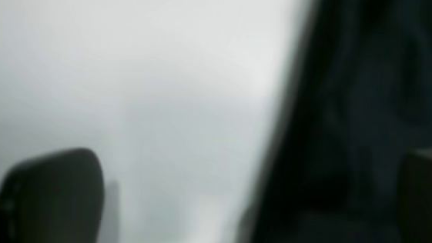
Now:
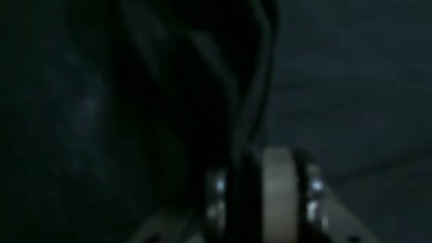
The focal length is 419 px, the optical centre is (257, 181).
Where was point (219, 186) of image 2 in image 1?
moved
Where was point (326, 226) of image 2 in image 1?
on the gripper
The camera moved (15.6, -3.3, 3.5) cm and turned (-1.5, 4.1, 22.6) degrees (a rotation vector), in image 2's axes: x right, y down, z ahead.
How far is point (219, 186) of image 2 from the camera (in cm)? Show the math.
In image 1: it moved, so can't triangulate
Depth: about 9.6 cm
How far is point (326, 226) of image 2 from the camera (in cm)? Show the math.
In image 1: it moves with the camera, so can't triangulate
Depth: about 8.9 cm
